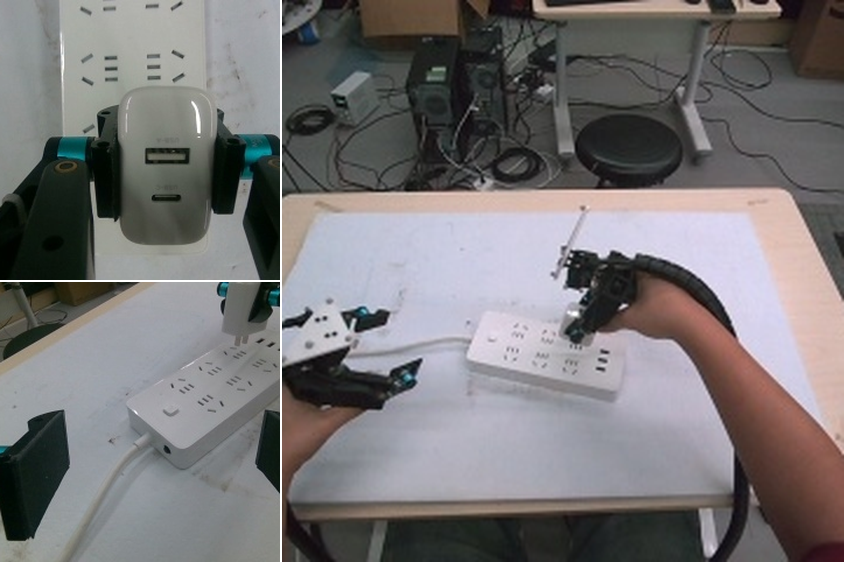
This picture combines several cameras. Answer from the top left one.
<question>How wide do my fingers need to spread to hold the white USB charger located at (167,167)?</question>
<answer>about 33mm</answer>
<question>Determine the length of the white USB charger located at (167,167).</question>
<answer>about 59mm</answer>
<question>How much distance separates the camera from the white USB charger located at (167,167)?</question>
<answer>about 92mm</answer>
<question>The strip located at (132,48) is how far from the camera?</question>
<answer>about 148mm</answer>
